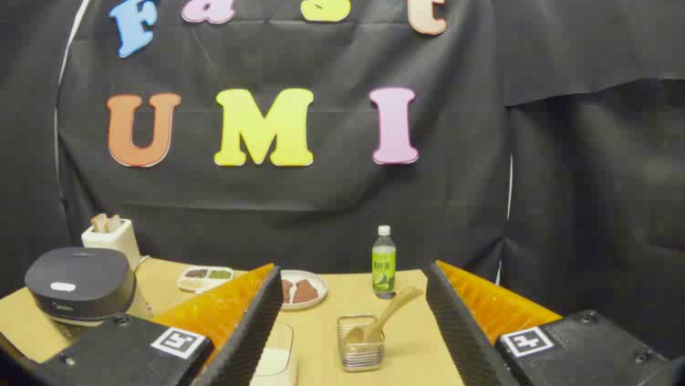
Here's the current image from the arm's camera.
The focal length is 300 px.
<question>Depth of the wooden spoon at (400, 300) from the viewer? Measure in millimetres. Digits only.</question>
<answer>439</answer>
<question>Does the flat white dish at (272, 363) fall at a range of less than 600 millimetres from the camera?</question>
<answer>Yes.</answer>
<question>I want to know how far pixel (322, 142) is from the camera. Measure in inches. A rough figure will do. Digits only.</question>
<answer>40</answer>
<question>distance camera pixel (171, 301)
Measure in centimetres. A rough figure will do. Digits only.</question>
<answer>63</answer>
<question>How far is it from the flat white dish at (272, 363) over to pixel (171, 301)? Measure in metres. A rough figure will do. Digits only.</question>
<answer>0.38</answer>
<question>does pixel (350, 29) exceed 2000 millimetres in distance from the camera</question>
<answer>No.</answer>
